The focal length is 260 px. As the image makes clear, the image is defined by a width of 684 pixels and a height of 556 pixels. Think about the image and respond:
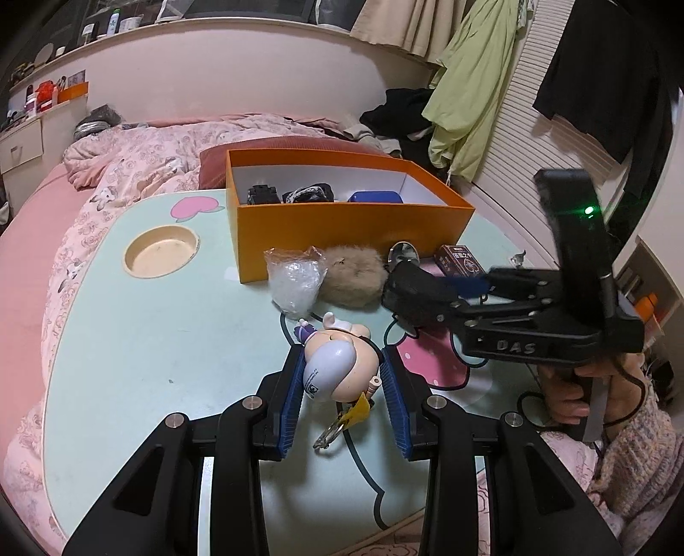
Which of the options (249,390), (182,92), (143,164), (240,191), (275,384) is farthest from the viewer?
(182,92)

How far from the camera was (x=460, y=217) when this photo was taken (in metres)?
0.253

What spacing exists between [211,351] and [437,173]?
1193 mm

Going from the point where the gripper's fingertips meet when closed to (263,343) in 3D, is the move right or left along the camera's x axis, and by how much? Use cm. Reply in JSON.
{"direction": "left", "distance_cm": 5.1}

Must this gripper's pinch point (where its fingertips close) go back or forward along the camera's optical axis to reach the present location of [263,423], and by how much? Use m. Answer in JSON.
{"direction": "back", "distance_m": 0.060}

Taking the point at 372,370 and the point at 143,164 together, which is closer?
the point at 372,370

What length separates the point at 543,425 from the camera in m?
0.147

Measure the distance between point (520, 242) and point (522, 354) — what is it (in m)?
0.979

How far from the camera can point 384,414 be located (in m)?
0.148

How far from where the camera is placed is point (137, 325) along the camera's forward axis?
0.148 m

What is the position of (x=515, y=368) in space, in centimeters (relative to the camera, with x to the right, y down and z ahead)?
(15.6, 7.4, 18.9)

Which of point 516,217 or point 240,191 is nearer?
point 240,191

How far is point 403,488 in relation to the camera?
11.3cm

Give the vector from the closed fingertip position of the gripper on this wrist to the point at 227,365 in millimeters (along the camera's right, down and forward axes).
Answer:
(-71, 15, 19)

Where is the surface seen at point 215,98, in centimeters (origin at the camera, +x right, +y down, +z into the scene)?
(-60.8, -90.5, 92.9)

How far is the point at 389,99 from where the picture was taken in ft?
3.626

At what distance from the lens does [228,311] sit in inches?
7.02

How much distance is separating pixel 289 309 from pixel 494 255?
30.8cm

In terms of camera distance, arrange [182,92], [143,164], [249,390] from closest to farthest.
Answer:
[249,390] → [143,164] → [182,92]

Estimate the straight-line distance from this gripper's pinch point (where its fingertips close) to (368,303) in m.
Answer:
0.088

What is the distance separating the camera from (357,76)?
1.045 m

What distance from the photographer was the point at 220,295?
186 mm

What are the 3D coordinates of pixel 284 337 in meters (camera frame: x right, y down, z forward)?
(-0.038, 0.035, 0.174)

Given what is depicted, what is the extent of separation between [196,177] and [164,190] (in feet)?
0.262

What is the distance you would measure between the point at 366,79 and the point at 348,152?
1216 millimetres

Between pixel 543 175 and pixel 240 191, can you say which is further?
pixel 240 191

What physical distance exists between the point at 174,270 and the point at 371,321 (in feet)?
0.559
